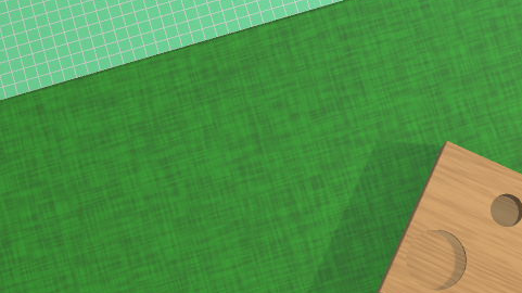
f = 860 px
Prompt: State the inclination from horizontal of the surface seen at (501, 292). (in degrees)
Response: 0

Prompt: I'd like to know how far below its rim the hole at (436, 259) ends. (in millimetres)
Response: 3

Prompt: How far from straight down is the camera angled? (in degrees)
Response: 10

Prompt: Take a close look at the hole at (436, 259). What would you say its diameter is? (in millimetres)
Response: 35

